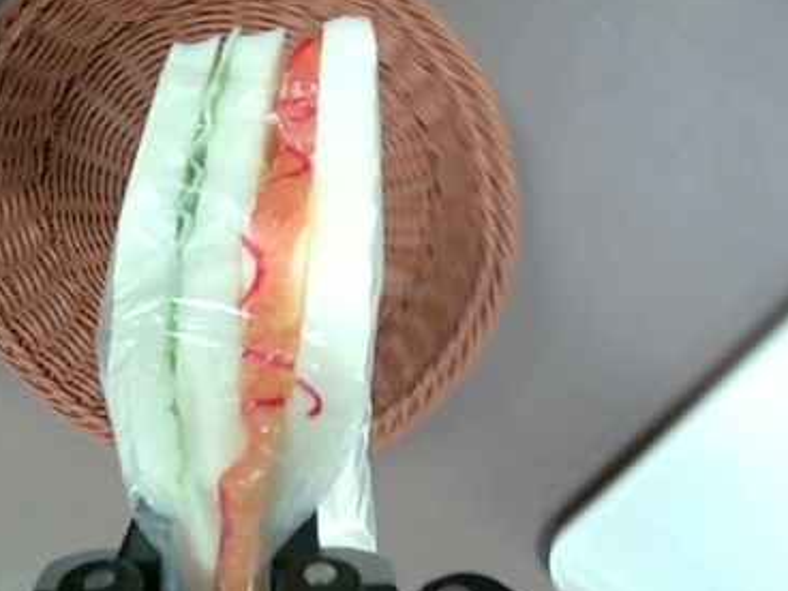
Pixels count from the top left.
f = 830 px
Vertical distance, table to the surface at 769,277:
0.000 metres
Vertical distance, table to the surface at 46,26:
0.047 metres
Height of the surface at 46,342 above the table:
0.043 metres
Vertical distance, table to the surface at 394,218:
0.018 metres
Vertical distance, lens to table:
0.450 metres
